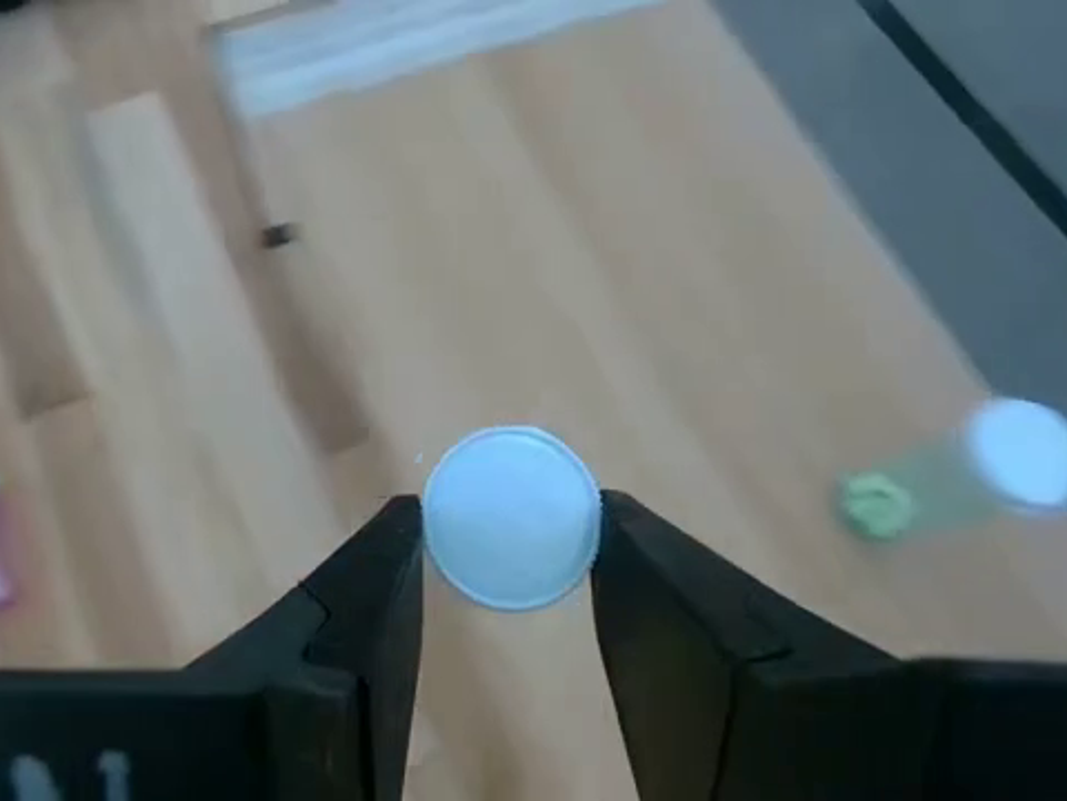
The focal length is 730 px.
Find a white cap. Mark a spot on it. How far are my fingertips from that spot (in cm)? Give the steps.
Where the fingertips would meet: pixel (501, 528), depth: about 10.9 cm
White cap: pixel (514, 492), depth: about 10.1 cm
Ahead = object depth - fingertip depth = 10.1 - 10.9 = -0.8 cm
Right of the fingertips: about 0.1 cm
Down from the fingertips: about -0.6 cm
Distance = sqrt(ahead^2 + right^2 + down^2) = sqrt((-0.8)^2 + 0.1^2 + (-0.6)^2) = 1.0 cm
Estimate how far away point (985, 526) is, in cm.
22.3
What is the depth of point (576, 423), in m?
0.23
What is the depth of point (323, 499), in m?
0.37
